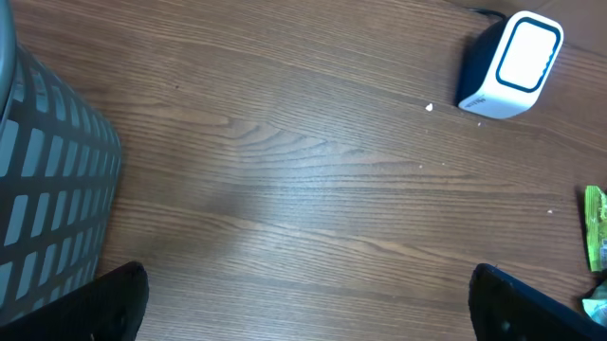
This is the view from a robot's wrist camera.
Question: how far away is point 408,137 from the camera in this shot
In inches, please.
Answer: about 17.6 in

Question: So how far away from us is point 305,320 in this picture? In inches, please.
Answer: about 15.9 in

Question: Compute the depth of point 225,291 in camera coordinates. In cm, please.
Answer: about 38.5 cm

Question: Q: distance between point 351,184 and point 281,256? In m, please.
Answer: about 0.135 m

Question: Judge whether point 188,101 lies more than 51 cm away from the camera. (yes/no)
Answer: no

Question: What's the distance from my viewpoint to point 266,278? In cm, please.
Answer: about 39.6 cm

